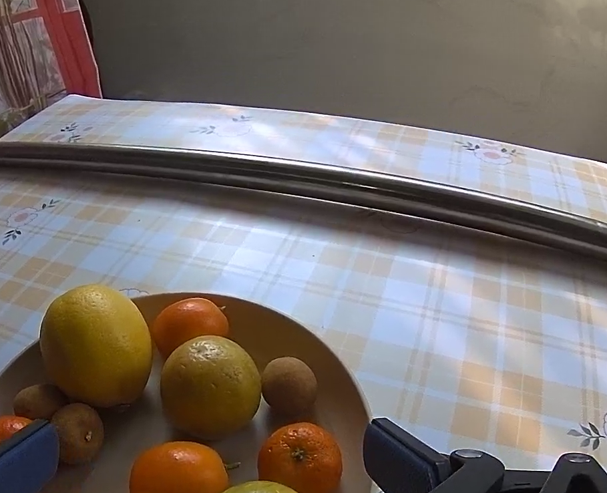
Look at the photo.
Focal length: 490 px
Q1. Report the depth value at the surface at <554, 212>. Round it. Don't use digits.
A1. thirty-four centimetres

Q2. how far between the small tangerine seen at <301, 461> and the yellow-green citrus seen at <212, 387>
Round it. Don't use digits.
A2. five centimetres

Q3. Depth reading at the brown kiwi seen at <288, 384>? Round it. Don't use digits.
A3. twenty-three centimetres

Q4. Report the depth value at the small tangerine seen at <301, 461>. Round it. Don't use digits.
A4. nineteen centimetres

